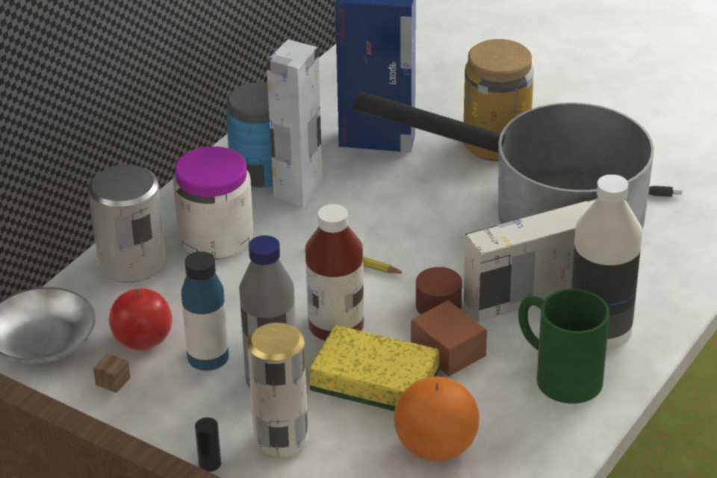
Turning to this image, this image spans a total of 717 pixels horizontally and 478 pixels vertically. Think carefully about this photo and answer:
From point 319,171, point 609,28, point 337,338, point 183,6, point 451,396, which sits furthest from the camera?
point 609,28

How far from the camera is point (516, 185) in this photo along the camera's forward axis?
199.5 centimetres

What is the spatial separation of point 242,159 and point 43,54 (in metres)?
0.256

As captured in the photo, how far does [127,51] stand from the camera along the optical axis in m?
2.179

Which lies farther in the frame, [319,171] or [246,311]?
[319,171]

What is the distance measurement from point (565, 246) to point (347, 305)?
0.779 ft

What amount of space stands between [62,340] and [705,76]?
0.889m

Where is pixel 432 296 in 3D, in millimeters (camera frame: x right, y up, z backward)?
(77, -60, -1922)

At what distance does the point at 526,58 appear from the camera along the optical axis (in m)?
2.107

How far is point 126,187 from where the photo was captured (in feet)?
6.396

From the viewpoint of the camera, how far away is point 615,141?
6.870 ft

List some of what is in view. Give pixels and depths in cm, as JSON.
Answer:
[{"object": "can", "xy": [278, 390], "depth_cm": 172.3}, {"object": "block", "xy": [111, 373], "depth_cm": 184.5}]

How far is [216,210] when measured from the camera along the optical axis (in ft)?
6.492

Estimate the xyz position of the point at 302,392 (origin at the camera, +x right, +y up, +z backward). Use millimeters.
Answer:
(-53, -145, -1745)

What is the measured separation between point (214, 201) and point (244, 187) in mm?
39

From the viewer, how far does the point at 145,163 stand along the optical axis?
229.1 centimetres

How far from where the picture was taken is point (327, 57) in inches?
92.44

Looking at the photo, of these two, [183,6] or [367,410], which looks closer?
[367,410]
